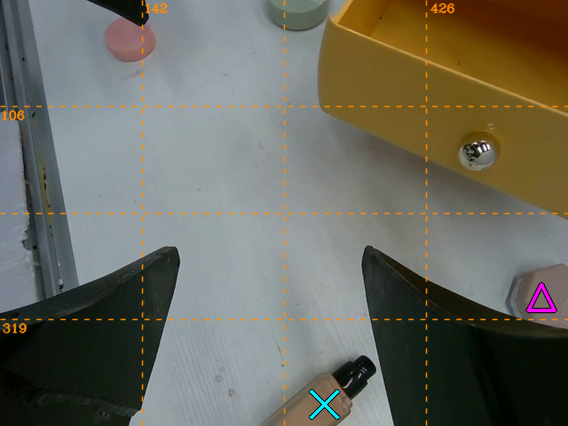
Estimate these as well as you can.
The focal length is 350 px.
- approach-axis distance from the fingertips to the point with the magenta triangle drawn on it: 46 mm
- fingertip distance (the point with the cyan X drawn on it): 166 mm
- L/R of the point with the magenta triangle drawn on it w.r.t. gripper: right
